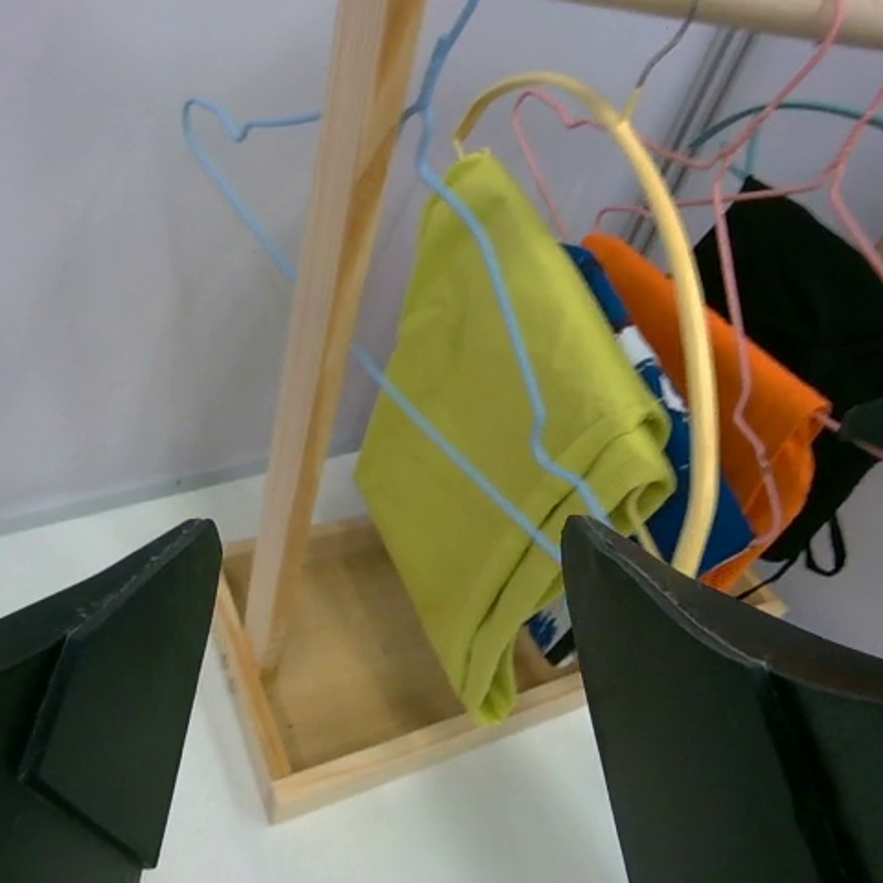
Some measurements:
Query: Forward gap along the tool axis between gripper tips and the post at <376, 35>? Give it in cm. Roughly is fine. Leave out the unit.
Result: 21
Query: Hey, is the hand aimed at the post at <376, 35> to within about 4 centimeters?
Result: yes
